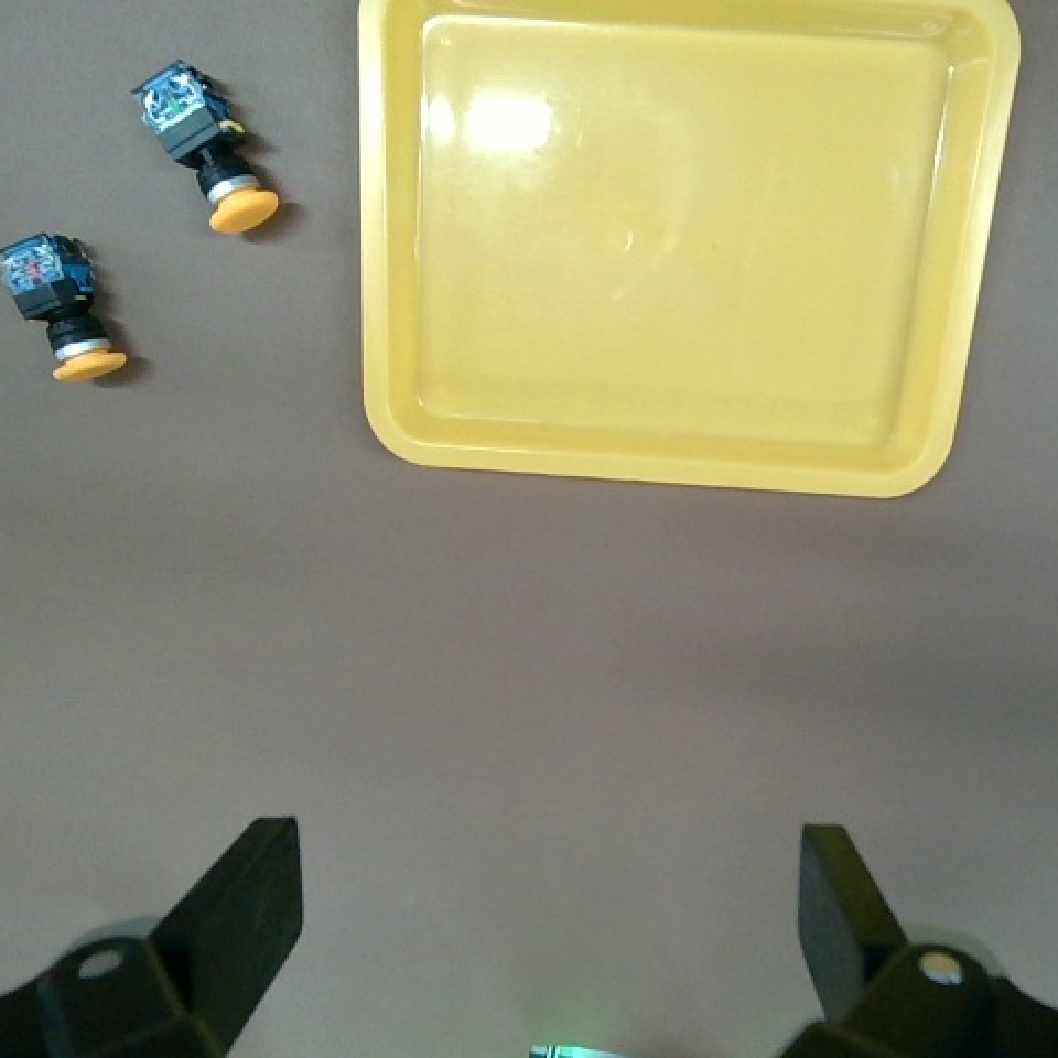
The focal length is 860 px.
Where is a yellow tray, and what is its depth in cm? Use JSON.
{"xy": [675, 232], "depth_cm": 48.2}
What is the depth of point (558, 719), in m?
0.561
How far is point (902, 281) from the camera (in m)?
0.485
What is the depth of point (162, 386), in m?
0.513
